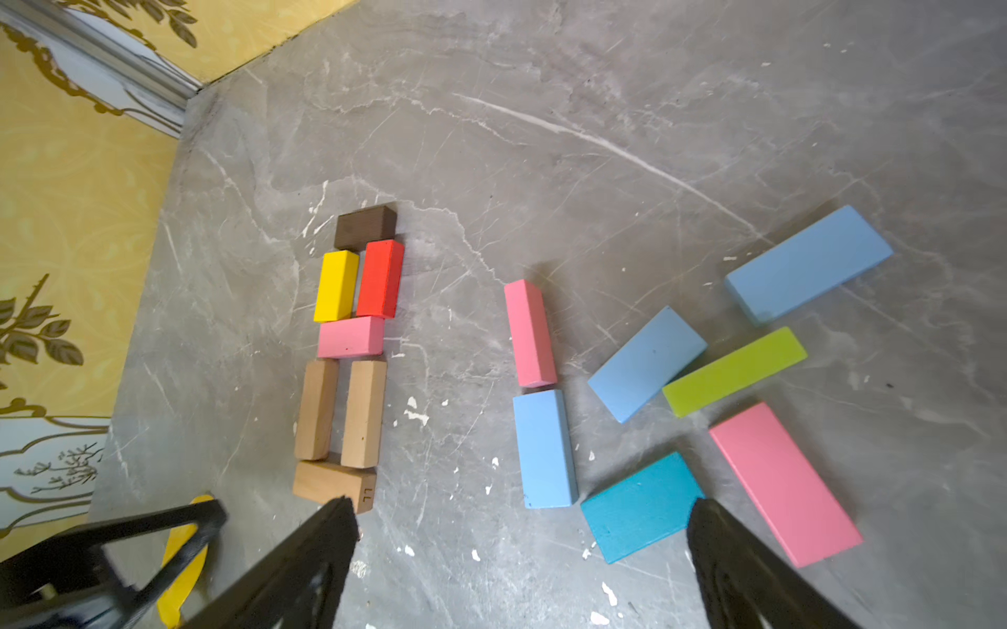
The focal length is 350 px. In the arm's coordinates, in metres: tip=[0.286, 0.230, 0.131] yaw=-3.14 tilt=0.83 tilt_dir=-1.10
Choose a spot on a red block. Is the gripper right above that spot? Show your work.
Red block: pixel (383, 260)
Spot straight below the gripper: (612, 463)
Gap right in the image ~ -0.173 m
Gap up in the image ~ 0.138 m
Image right, in the arm's axes = (cos(yaw), sin(yaw)) = (cos(-3.14), sin(-3.14)) = (-1.000, -0.002)
Image up, in the arm's axes = (-sin(yaw), cos(yaw)) = (0.002, -1.000)
Move = gap right * image right + gap up * image up = -0.173 * (-1.000, -0.002) + 0.138 * (0.002, -1.000) = (0.173, -0.138) m
Goal = tip + move = (0.286, 0.230) + (0.173, -0.138) = (0.459, 0.092) m
Length of the move = sqrt(0.173**2 + (-0.138)**2) = 0.221 m
Lined up (within 0.02 m)? 0.221 >= 0.02, so no
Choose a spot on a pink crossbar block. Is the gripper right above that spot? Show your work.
Pink crossbar block: pixel (813, 527)
Spot straight below the gripper: (612, 463)
Gap right in the image ~ 0.088 m
Gap up in the image ~ -0.018 m
Image right, in the arm's axes = (cos(yaw), sin(yaw)) = (cos(-3.14), sin(-3.14)) = (-1.000, -0.002)
Image up, in the arm's axes = (-sin(yaw), cos(yaw)) = (0.002, -1.000)
Move = gap right * image right + gap up * image up = 0.088 * (-1.000, -0.002) + (-0.018) * (0.002, -1.000) = (-0.088, 0.018) m
Goal = tip + move = (0.286, 0.230) + (-0.088, 0.018) = (0.198, 0.248) m
Length of the move = sqrt((-0.088)**2 + 0.018**2) = 0.090 m
Lined up (within 0.02 m)? 0.090 >= 0.02, so no
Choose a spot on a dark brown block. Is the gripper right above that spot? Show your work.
Dark brown block: pixel (365, 226)
Spot straight below the gripper: (612, 463)
Gap right in the image ~ -0.198 m
Gap up in the image ~ 0.173 m
Image right, in the arm's axes = (cos(yaw), sin(yaw)) = (cos(-3.14), sin(-3.14)) = (-1.000, -0.002)
Image up, in the arm's axes = (-sin(yaw), cos(yaw)) = (0.002, -1.000)
Move = gap right * image right + gap up * image up = -0.198 * (-1.000, -0.002) + 0.173 * (0.002, -1.000) = (0.198, -0.173) m
Goal = tip + move = (0.286, 0.230) + (0.198, -0.173) = (0.484, 0.057) m
Length of the move = sqrt(0.198**2 + (-0.173)**2) = 0.263 m
Lined up (within 0.02 m)? 0.263 >= 0.02, so no
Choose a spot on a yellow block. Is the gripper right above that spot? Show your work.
Yellow block: pixel (337, 284)
Spot straight below the gripper: (612, 463)
Gap right in the image ~ -0.225 m
Gap up in the image ~ 0.126 m
Image right, in the arm's axes = (cos(yaw), sin(yaw)) = (cos(-3.14), sin(-3.14)) = (-1.000, -0.002)
Image up, in the arm's axes = (-sin(yaw), cos(yaw)) = (0.002, -1.000)
Move = gap right * image right + gap up * image up = -0.225 * (-1.000, -0.002) + 0.126 * (0.002, -1.000) = (0.225, -0.126) m
Goal = tip + move = (0.286, 0.230) + (0.225, -0.126) = (0.511, 0.104) m
Length of the move = sqrt(0.225**2 + (-0.126)**2) = 0.258 m
Lined up (within 0.02 m)? 0.258 >= 0.02, so no
